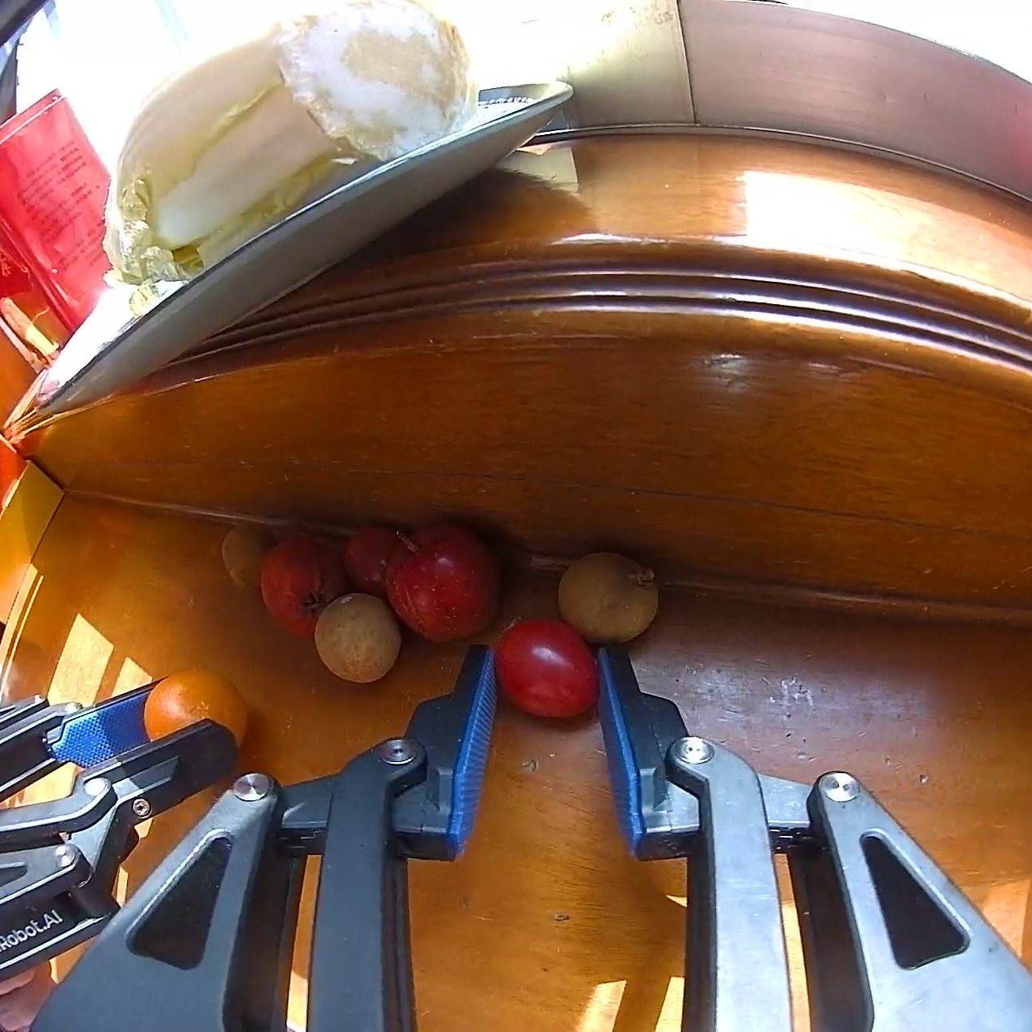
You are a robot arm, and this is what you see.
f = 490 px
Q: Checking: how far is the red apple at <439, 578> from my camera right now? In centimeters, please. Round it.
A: Looking through the camera, the red apple at <439, 578> is about 13 centimeters away.
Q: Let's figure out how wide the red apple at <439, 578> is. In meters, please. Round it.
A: In reality, the red apple at <439, 578> is 0.03 meters wide.
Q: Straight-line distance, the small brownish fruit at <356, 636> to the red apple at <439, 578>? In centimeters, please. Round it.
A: The estimated distance from the red apple at <439, 578> to the small brownish fruit at <356, 636> is 3 centimeters.
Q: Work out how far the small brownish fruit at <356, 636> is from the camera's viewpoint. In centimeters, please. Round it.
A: In this image, the depth of the small brownish fruit at <356, 636> is roughly 12 centimeters.
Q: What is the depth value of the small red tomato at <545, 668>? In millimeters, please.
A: Relative to the camera, the small red tomato at <545, 668> sits at a depth of 113 millimeters.
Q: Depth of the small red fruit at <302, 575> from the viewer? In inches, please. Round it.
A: The estimated depth of the small red fruit at <302, 575> from the camera is 5 inches.
